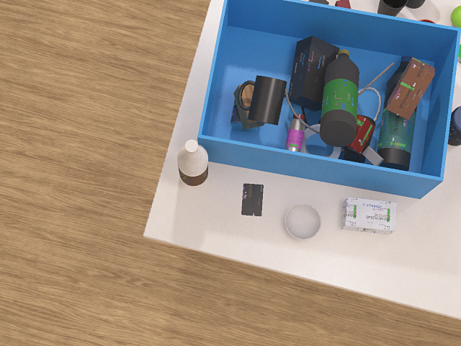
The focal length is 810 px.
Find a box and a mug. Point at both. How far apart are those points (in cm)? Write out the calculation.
Box: at (410, 88), depth ≈ 203.2 cm
Mug: at (264, 99), depth ≈ 197.8 cm
Offset across the image ≈ 36.9 cm
Depth offset = 203.2 − 197.8 = 5.4 cm
Straight-line distance = √(offset across the image² + depth offset²) = √(36.9² + 5.4²) = 37.3 cm
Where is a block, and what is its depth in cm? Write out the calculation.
Position in the image: (372, 156)
Edges: (365, 150), (379, 163)
Apparent size = √((379 − 365)² + (163 − 150)²) = 19 px
Actual size ≈ 5.1 cm
Distance = focal length × actual size / apparent size = 810 × 5.1 / 19 = 217.4 cm
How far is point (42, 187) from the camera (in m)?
3.085
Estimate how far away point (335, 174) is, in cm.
207.8
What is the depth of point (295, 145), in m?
2.105
